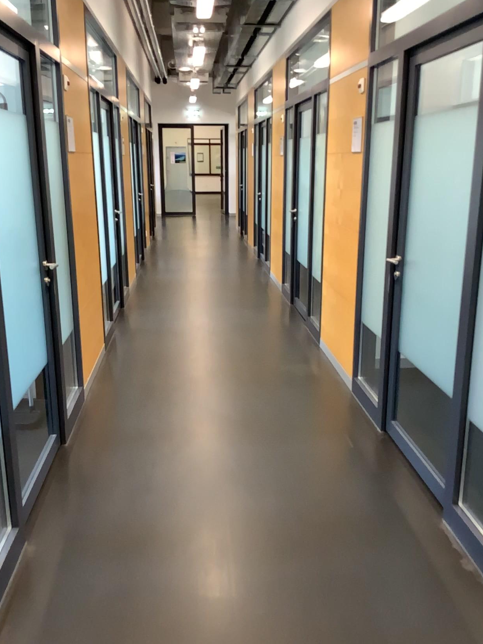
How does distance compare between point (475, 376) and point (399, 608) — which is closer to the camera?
point (399, 608)

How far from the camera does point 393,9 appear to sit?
13.5 ft

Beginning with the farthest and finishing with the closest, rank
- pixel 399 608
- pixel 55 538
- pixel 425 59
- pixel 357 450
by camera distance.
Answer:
pixel 357 450 > pixel 425 59 > pixel 55 538 > pixel 399 608

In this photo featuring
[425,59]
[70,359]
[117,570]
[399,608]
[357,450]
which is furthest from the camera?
[70,359]

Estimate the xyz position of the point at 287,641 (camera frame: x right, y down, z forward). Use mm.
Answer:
(152, 1051, 2064)

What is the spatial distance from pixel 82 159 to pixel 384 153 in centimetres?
194

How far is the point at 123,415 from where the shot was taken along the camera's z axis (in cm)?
384

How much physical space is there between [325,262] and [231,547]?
2.66 meters

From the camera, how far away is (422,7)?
391 cm

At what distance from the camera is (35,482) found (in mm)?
2988

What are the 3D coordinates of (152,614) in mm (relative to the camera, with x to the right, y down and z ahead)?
(-310, 1018, 2181)

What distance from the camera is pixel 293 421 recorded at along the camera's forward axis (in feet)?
12.4

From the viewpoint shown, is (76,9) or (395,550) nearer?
(395,550)

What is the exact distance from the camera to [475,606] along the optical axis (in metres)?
2.22

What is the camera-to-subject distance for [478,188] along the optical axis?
2.33 metres

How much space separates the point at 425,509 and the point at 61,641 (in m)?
1.63

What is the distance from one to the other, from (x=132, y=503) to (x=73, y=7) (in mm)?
3075

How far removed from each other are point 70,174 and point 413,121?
6.79 feet

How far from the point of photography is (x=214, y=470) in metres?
3.18

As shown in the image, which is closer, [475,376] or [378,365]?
[475,376]

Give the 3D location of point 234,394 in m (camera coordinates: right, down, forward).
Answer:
(-0.05, 0.49, 4.20)

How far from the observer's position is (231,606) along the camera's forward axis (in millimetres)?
2226

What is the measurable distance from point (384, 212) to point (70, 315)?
2.06 metres
